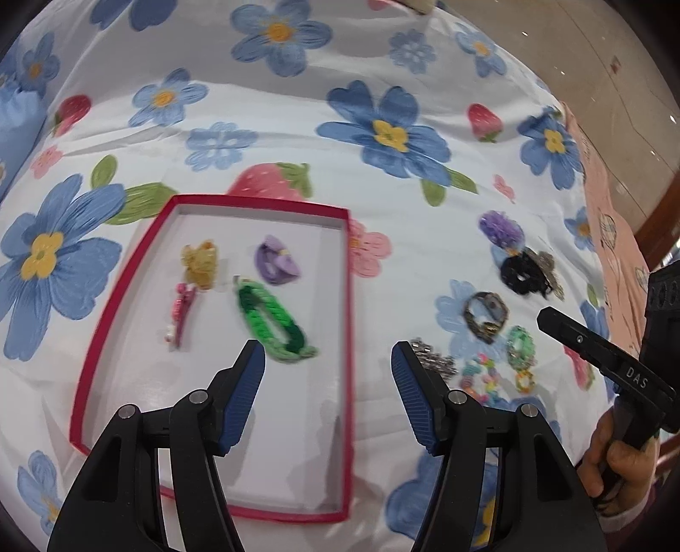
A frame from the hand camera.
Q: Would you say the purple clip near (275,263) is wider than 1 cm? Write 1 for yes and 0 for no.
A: 1
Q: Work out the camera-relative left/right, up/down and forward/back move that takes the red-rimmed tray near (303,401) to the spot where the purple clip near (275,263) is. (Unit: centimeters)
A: 3.1 to the left, 10.7 up, 6.0 forward
